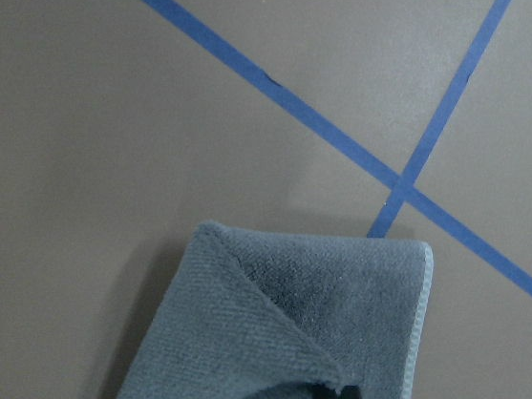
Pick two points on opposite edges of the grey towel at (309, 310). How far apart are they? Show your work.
Actual size ≈ 12.7 cm
Opposite edges: (158, 310), (424, 310)
Size in pixels = 424 - 158 = 266 px
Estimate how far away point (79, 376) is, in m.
0.20
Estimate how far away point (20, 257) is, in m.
0.19
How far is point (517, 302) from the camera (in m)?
0.27
